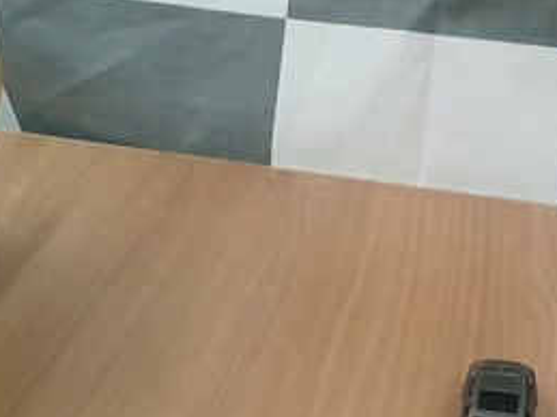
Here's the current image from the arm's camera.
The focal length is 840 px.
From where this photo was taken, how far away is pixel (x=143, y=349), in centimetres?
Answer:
33.5 cm.
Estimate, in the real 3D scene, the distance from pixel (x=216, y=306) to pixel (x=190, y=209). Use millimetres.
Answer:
81 mm.
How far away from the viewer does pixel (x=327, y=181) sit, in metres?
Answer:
0.449 m.
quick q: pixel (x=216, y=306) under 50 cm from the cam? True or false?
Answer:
True.
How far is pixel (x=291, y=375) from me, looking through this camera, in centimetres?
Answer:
31.9 cm.
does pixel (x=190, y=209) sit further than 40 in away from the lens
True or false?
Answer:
False.
